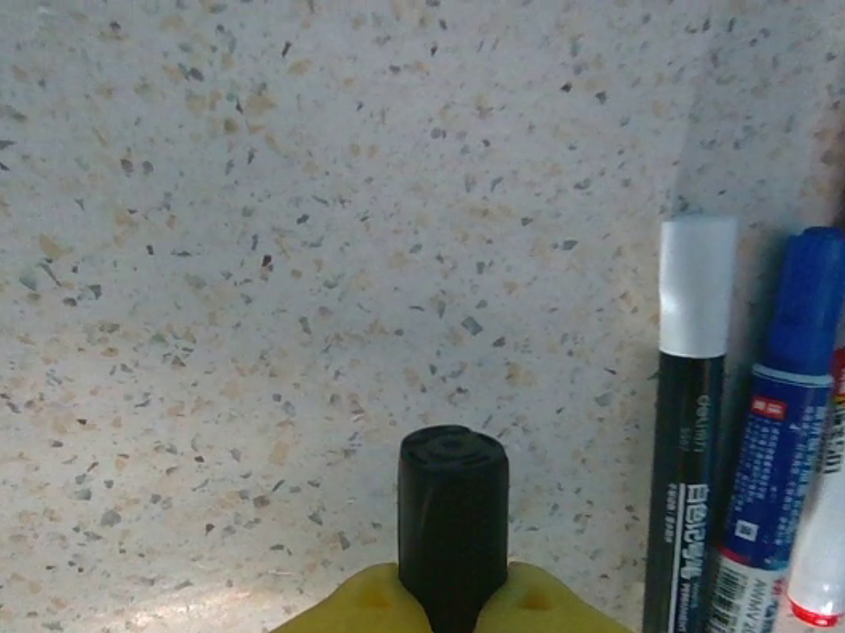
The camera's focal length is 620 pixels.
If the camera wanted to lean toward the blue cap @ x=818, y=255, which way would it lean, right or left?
right
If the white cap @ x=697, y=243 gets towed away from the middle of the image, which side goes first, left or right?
right
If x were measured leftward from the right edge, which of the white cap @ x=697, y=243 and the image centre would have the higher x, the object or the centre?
the centre
